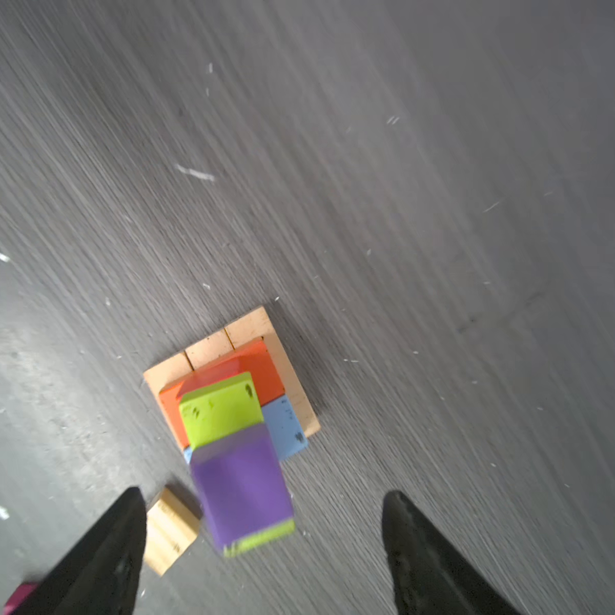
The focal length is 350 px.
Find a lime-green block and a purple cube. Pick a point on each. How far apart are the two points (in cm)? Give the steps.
Lime-green block: at (219, 408), depth ~ 13.4 cm
Purple cube: at (236, 470), depth ~ 12.0 cm
Difference in the image plane ~ 1.8 cm
Depth difference = 13.4 - 12.0 = 1.4 cm
Distance = sqrt(difference in the image plane**2 + depth difference**2) = sqrt(1.8**2 + 1.4**2) = 2.3 cm
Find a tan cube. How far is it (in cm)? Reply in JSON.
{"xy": [174, 524], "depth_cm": 19.3}
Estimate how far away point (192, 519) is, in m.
0.204
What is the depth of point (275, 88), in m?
0.205
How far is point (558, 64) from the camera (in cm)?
22.2
